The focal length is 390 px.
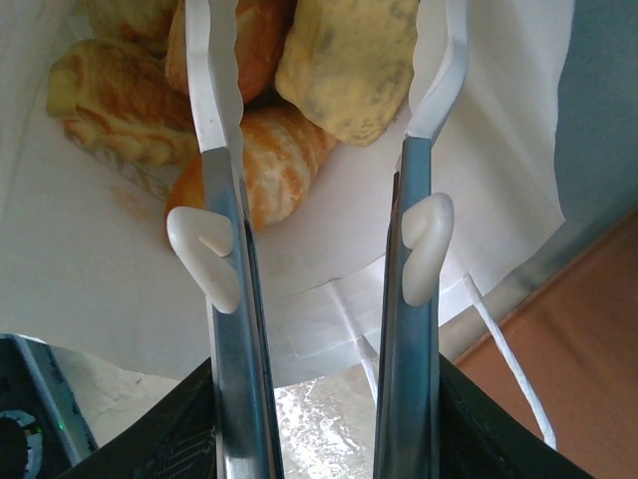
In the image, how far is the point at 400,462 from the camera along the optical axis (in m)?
0.070

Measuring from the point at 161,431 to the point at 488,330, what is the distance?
0.699 ft

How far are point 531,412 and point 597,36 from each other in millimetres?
234

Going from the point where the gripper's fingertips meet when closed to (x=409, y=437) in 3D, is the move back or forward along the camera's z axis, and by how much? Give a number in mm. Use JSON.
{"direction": "back", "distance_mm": 26}

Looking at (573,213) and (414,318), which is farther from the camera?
(573,213)

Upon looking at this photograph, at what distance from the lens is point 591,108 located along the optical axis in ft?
0.781

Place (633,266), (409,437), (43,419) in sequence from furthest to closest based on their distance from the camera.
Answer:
(43,419), (633,266), (409,437)

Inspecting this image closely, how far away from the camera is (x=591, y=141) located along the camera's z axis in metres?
0.234

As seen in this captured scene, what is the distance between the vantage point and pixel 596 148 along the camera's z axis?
233mm

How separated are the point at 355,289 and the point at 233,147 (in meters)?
0.177

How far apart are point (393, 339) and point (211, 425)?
40 mm

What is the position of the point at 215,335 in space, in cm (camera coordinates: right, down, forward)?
(-2.0, 1.9, 7.7)

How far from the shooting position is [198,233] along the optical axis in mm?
78

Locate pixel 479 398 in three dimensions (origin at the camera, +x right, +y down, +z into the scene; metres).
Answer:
(0.028, 0.028, 0.068)

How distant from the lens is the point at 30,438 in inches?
12.25

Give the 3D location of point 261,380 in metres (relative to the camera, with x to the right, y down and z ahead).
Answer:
(-0.011, 0.028, 0.075)

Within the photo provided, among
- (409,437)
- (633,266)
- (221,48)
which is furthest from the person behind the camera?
(633,266)

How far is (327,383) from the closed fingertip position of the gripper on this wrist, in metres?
0.174

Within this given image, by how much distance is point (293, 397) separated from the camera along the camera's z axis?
0.263m

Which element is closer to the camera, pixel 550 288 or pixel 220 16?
pixel 220 16

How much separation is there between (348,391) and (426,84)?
208 millimetres

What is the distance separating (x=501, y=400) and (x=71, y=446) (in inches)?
13.08

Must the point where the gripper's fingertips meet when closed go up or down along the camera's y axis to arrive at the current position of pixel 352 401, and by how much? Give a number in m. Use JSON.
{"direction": "down", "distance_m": 0.073}

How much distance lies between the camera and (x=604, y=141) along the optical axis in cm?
23.2

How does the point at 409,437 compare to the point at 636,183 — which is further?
the point at 636,183

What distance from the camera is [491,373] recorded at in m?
0.224

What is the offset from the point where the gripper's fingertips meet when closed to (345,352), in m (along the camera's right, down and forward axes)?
(0.016, 0.043, 0.159)
